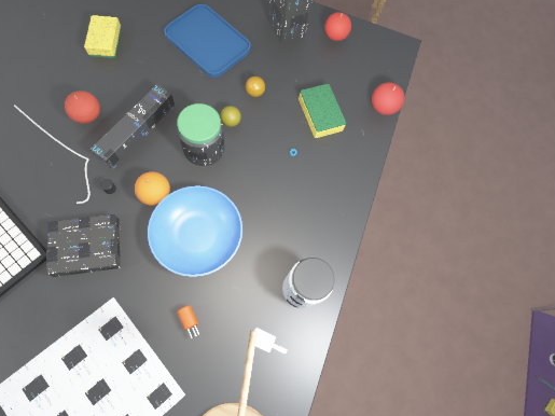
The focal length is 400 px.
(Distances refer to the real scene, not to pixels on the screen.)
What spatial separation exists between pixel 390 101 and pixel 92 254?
651 mm

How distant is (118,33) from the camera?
0.868 m

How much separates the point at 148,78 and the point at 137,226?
33.4 cm

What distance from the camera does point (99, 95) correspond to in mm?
830

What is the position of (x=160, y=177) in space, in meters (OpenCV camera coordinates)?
(-0.217, -0.057, 0.730)

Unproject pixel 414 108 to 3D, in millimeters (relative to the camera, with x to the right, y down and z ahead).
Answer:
(685, -499, 1973)

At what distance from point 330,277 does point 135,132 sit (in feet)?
1.530

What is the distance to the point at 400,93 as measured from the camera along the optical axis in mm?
826

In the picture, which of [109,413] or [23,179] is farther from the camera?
[23,179]

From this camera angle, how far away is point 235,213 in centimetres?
74.1

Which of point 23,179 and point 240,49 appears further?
point 240,49

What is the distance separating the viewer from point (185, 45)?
2.904 feet

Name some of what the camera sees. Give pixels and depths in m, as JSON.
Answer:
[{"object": "jar", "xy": [200, 134], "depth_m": 0.703}, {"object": "ball", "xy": [254, 86], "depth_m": 0.825}]

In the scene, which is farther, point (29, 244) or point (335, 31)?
point (335, 31)

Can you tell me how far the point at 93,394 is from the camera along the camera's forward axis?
2.148 feet

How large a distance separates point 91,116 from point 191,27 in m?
0.316

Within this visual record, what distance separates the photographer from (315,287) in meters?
0.608

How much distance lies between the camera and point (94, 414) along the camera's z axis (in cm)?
64.6
